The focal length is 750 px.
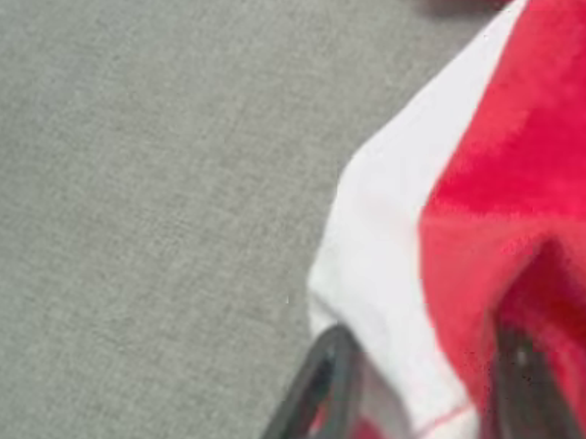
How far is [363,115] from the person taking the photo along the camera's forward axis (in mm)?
199

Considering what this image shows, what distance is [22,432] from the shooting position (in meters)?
0.18

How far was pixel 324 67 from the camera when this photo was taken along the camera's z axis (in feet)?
0.71

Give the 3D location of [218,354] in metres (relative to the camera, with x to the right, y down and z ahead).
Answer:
(-0.016, 0.030, 0.170)

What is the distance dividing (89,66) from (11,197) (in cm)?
5.4

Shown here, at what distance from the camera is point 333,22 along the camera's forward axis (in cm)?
22.9

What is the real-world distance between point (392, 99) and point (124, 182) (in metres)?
0.08

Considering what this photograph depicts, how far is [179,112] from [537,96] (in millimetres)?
126

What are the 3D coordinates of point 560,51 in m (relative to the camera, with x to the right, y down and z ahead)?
(0.046, -0.030, 0.127)

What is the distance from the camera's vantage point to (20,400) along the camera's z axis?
183mm

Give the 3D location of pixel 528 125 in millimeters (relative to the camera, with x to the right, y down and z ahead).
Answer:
(40, -17, 126)

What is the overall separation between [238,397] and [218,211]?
0.05m

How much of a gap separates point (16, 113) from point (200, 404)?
0.446 ft

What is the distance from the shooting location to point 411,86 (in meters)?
0.20

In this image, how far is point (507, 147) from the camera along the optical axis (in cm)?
12.4

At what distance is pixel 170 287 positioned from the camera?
0.19 metres

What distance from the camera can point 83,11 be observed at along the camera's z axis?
0.933 ft
